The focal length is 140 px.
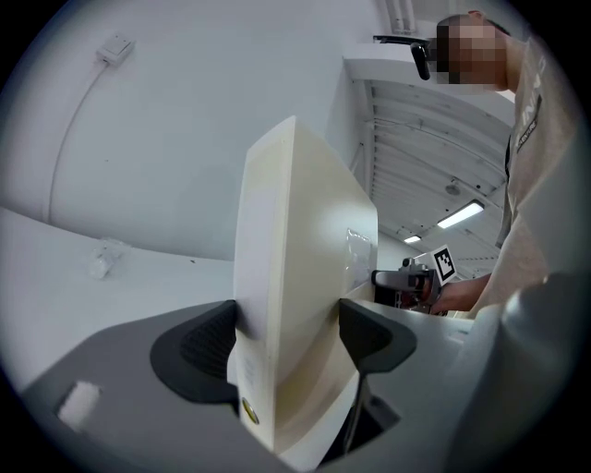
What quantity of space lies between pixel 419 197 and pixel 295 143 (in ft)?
10.98

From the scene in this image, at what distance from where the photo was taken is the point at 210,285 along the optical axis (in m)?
0.37

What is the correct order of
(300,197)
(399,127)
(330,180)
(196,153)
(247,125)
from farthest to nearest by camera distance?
1. (399,127)
2. (247,125)
3. (196,153)
4. (330,180)
5. (300,197)

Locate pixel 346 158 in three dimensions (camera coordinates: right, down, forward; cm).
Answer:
(62.1, -91.5, 148.3)

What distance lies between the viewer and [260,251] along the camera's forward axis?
0.07 m

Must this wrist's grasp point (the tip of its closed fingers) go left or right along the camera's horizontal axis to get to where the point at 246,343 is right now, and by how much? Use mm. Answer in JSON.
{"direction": "left", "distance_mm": 38}

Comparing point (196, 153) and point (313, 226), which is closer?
point (313, 226)

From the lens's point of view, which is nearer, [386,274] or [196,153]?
[386,274]

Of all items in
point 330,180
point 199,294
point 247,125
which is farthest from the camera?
point 247,125

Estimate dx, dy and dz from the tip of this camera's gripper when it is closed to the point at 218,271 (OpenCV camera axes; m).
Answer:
(-0.282, 0.077, 0.347)

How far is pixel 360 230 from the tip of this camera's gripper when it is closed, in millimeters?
81

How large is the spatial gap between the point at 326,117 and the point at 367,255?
44.90 inches

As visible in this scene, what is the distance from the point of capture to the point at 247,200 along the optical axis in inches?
3.34

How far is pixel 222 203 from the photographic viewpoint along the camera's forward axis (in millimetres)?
537

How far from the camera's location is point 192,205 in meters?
0.44

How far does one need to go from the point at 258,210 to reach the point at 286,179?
0.078ft

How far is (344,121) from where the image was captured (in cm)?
106.7

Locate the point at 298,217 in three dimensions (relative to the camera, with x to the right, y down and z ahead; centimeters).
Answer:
(0.2, -0.9, 6.9)

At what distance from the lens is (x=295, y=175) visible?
0.223 ft

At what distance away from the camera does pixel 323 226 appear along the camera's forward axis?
0.09 metres

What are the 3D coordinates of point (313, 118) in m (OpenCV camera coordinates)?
(0.122, -0.754, 0.744)

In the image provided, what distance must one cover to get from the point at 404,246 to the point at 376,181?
406.3cm

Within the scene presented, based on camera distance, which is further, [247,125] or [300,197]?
[247,125]

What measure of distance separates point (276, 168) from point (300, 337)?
9.5 centimetres

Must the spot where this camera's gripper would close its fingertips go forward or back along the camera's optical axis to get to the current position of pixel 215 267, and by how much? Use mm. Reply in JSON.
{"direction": "forward", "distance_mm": 353}

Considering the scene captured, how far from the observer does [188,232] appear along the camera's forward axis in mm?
458

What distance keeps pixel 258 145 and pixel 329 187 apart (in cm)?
6.1
